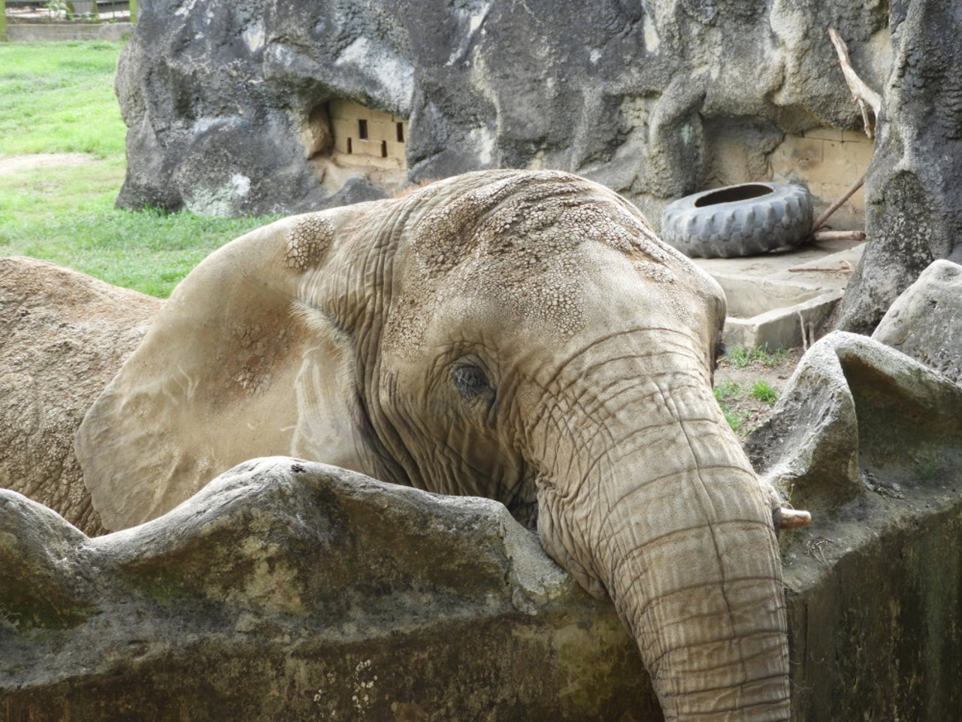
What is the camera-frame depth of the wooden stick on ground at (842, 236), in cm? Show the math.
Edge pixels: (812, 235), (866, 235)
Actual span across the line of sight: about 35.0 cm
Span in pixels = 866 - 812 = 54 px
Focal length: about 1320 px
Depth = focal length * actual span / span in pixels = 1320 * 35.0 / 54 = 855.6 cm
